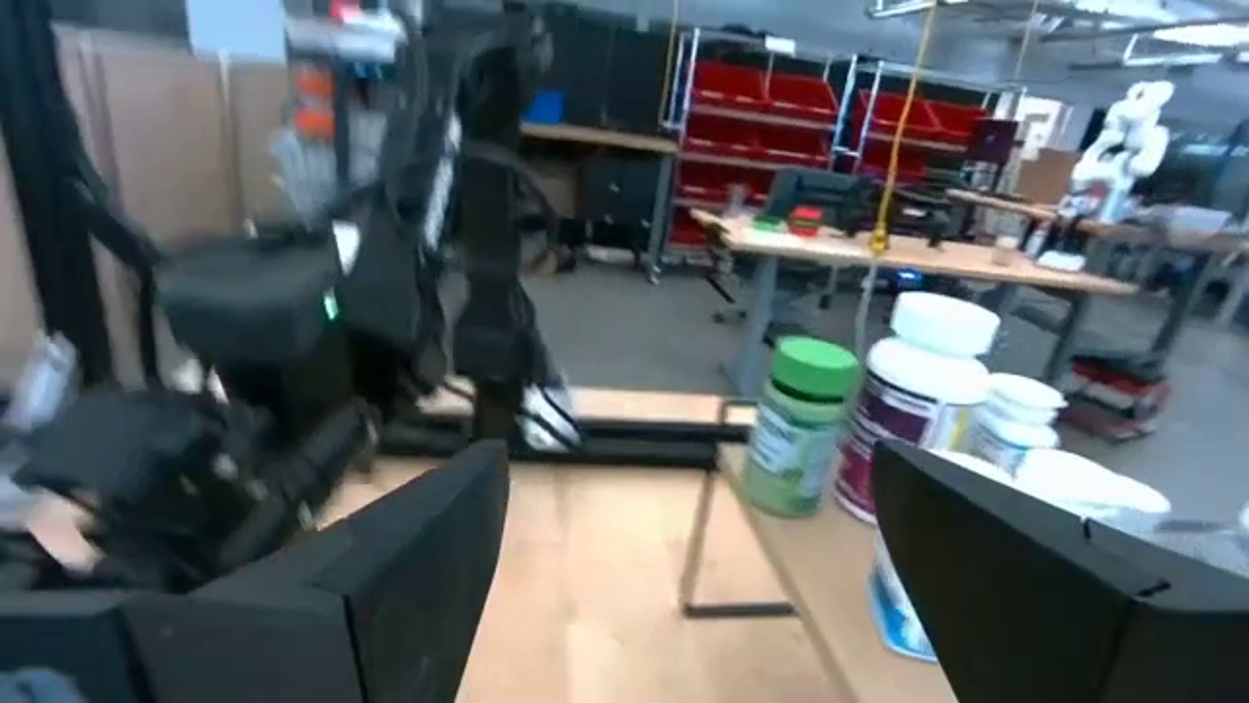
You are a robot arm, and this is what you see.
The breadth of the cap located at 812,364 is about 0.047m.
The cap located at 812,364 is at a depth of 0.338m.
